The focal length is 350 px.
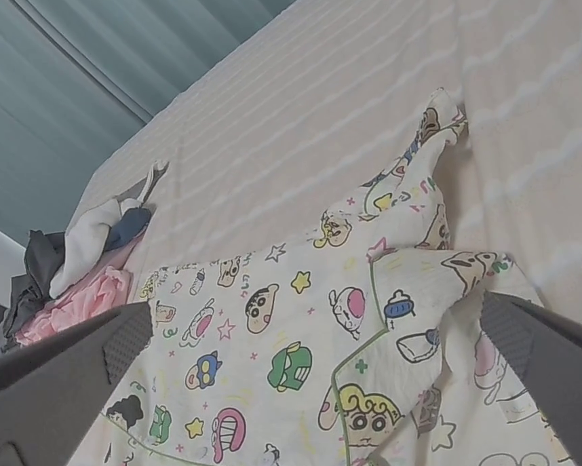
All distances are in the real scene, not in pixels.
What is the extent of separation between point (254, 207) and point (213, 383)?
0.240 meters

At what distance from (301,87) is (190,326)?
448 millimetres

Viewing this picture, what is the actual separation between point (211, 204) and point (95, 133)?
1.460 meters

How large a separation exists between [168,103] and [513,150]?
64.08 inches

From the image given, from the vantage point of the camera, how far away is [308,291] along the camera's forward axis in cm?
36.2

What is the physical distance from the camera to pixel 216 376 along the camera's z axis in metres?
0.381

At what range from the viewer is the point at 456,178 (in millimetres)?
306

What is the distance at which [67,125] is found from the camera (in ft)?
5.316

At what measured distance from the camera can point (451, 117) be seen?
316 mm

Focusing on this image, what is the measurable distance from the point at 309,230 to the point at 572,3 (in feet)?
1.235

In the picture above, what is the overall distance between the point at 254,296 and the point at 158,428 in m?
0.189

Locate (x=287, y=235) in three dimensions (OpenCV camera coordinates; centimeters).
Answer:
(-0.4, 0.4, 42.8)

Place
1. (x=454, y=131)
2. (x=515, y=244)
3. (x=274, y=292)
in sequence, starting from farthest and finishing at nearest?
(x=274, y=292), (x=454, y=131), (x=515, y=244)

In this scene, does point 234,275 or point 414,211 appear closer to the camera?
point 414,211

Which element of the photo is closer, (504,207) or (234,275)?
(504,207)

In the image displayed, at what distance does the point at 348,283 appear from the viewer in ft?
1.087

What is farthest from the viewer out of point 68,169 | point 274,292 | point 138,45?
point 68,169

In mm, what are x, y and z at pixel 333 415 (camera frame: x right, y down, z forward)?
(32, 146, 276)

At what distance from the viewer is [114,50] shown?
1.351 metres

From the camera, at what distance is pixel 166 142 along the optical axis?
1.014 metres

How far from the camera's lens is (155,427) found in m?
0.385

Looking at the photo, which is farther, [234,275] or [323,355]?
[234,275]

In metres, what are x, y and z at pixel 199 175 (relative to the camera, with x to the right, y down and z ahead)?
(-0.188, -0.112, 0.706)
